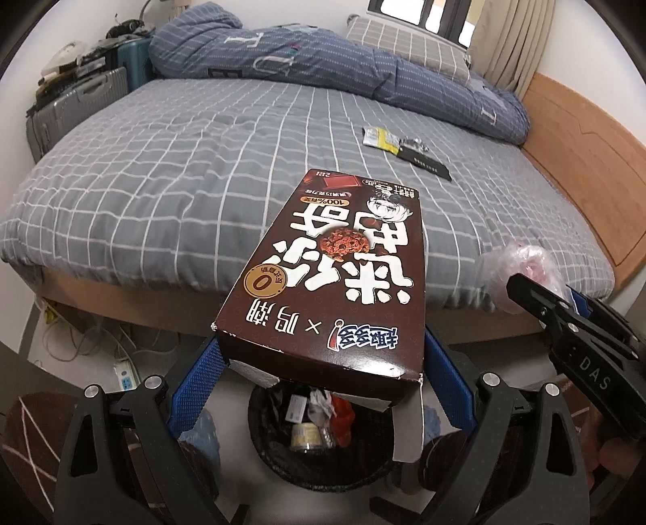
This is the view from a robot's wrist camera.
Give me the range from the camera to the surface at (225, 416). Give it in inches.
About 21.1 inches from the camera.
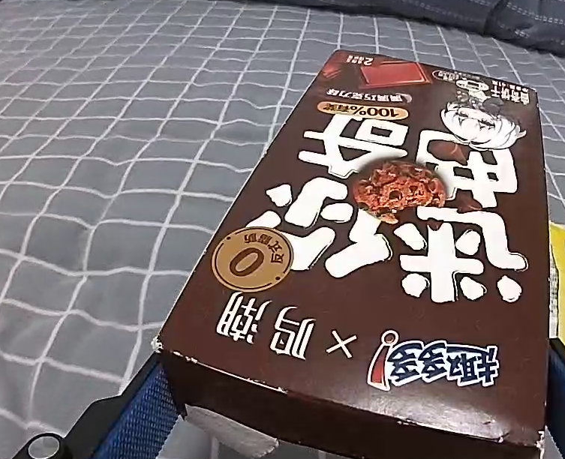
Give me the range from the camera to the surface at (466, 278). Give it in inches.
About 4.3 inches from the camera.
